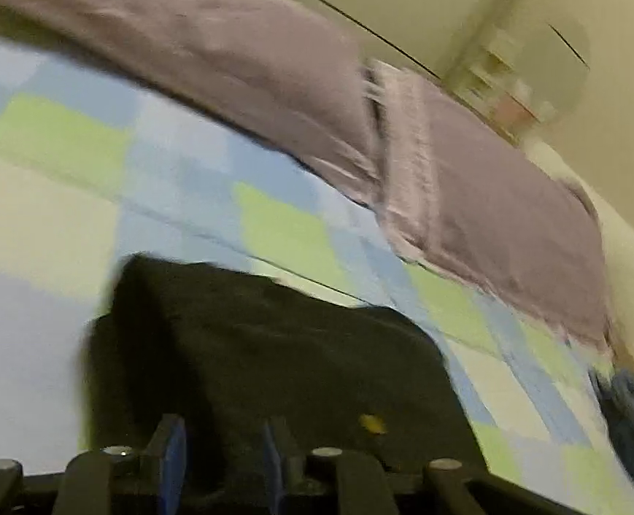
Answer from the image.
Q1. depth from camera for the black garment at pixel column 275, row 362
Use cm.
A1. I'd estimate 26.9 cm.

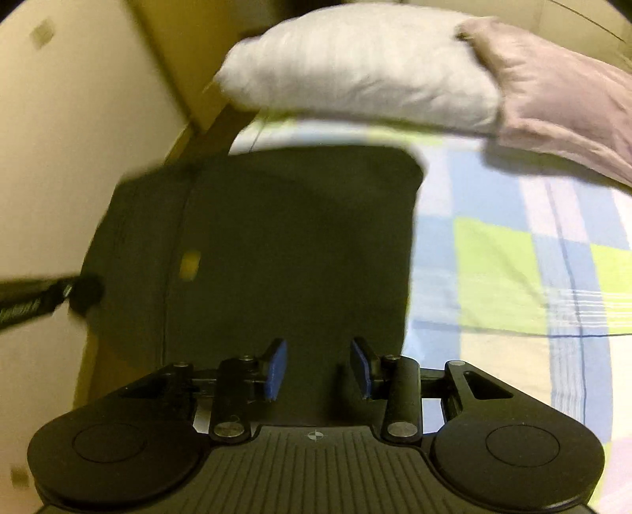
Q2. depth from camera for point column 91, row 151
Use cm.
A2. I'd estimate 83.7 cm.

